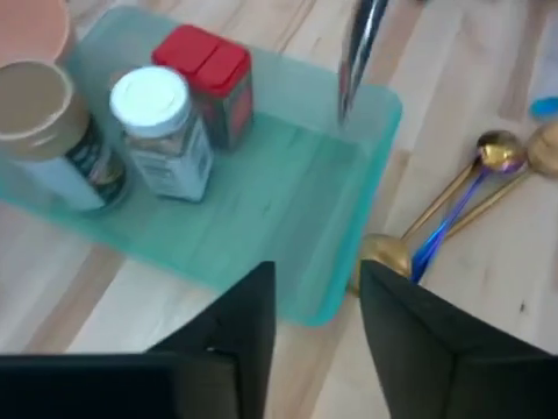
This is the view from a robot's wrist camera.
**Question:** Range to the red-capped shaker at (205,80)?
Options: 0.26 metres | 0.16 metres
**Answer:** 0.26 metres

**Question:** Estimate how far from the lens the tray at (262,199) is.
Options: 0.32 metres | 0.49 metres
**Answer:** 0.32 metres

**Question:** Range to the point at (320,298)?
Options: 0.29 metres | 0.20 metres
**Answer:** 0.29 metres

